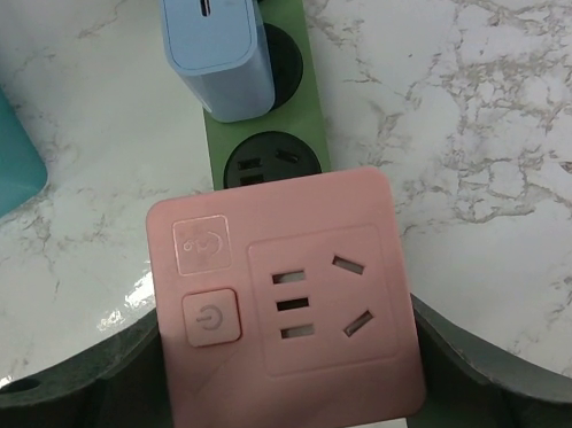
farther of the spot at (x=271, y=277) and the spot at (x=70, y=285) = The spot at (x=70, y=285)
the spot at (x=276, y=351) observed depth = 100 mm
the spot at (x=477, y=356) camera distance = 86 mm
measured depth of the spot at (x=546, y=33) = 200 mm
the spot at (x=48, y=193) distance from viewpoint = 215 mm
distance from camera to the spot at (x=494, y=309) = 188 mm
dist the spot at (x=48, y=193) to the spot at (x=494, y=309) = 209 mm
